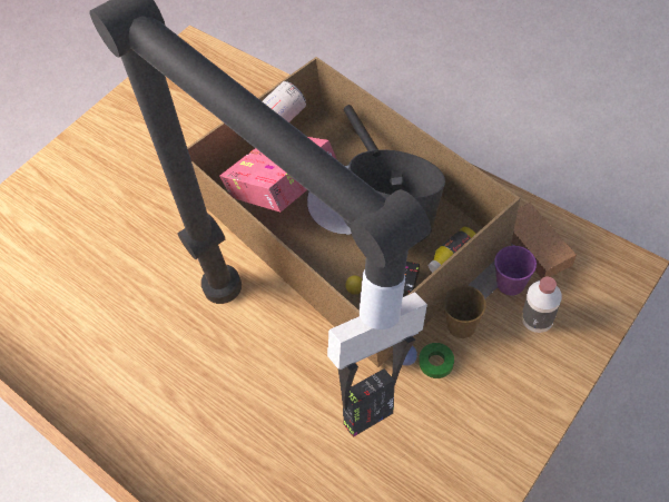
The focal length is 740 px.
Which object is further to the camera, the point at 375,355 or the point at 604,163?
the point at 604,163

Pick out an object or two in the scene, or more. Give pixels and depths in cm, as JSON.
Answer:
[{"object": "box", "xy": [370, 402], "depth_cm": 103.4}, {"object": "bottle", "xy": [541, 305], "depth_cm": 139.7}]

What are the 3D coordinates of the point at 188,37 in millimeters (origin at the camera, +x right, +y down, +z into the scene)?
(-406, -595, 2059)

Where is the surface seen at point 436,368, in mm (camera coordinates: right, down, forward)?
(198, 228, 1434)

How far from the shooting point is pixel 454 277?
1.462 meters

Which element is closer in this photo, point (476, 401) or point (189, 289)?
point (476, 401)

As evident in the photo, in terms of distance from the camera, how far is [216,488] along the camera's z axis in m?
1.363

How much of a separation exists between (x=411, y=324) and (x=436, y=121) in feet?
6.203

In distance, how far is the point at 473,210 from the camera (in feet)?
5.276

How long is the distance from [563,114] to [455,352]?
1.558 metres

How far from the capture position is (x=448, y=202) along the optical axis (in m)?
1.667

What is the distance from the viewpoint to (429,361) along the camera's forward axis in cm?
146.4

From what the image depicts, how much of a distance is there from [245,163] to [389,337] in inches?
29.93

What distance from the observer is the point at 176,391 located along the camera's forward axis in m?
1.476

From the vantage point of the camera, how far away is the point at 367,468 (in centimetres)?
135.9

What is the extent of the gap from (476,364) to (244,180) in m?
0.601

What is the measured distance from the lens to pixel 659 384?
213.2 centimetres

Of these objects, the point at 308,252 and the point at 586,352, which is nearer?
the point at 586,352
